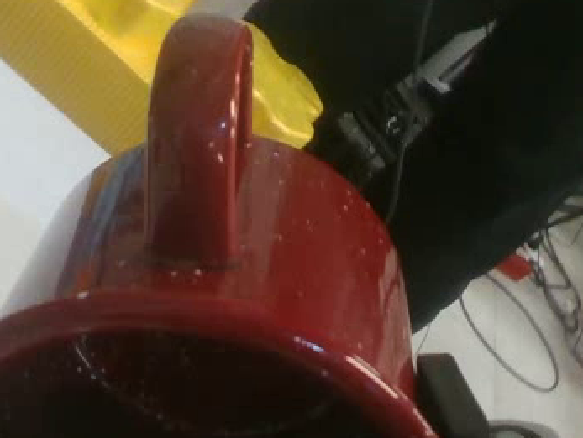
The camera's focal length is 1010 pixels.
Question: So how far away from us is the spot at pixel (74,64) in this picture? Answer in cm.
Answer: Roughly 81.8 cm.

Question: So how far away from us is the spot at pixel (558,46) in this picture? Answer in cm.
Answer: About 89.0 cm from the camera.

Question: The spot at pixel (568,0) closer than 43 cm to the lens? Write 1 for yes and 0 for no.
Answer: 0

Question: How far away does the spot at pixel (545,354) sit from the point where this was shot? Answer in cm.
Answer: Close to 232.0 cm.

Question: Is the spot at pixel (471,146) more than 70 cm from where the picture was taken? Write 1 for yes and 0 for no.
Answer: 1

